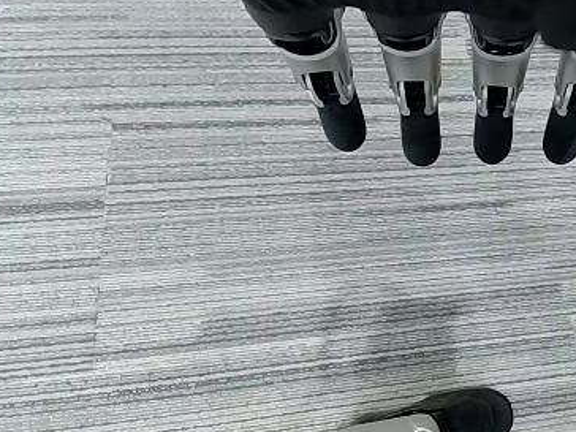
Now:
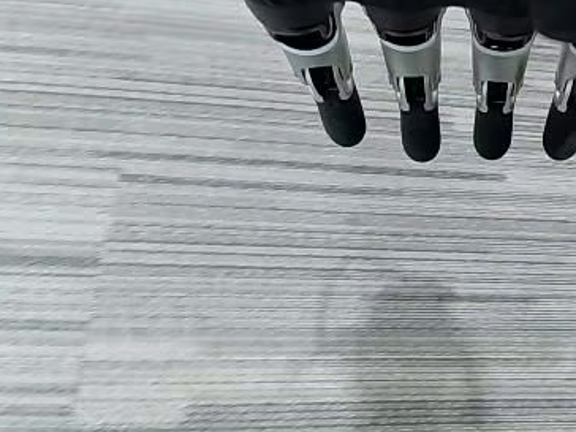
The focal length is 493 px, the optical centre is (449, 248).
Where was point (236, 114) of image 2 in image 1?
[214, 61]
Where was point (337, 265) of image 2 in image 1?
[325, 188]
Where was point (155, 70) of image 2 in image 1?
[132, 28]
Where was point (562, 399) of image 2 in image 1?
[544, 285]
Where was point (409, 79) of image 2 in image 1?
on the gripper
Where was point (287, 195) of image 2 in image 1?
[270, 130]
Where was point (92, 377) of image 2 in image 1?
[110, 305]
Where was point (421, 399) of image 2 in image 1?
[417, 298]
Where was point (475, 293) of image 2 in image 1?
[456, 202]
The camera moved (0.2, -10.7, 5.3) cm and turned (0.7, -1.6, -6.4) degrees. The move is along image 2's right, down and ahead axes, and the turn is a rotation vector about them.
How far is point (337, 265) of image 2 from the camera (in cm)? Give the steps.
Same point in image 1: (325, 188)
Lens distortion: small
With the camera's turn undone = (325, 188) rotated by (-0.7, 1.6, 6.4) degrees = (347, 182)
Disparity in y = 182 − 265 = -83 px
Pixels from centre = 182 − 248 = -66 px
Depth = (focal length × move down − pixels from centre × move ahead) / disparity = (493 × (-10.7) − (-66) × 5.3) / (-83) = (-5275.1 − (-349.8)) / (-83) = -4925.3 / (-83) = 59.3 cm
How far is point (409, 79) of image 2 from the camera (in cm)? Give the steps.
Same point in image 1: it moves with the camera, so can't triangulate
Depth by eye ≈ 16.3 cm
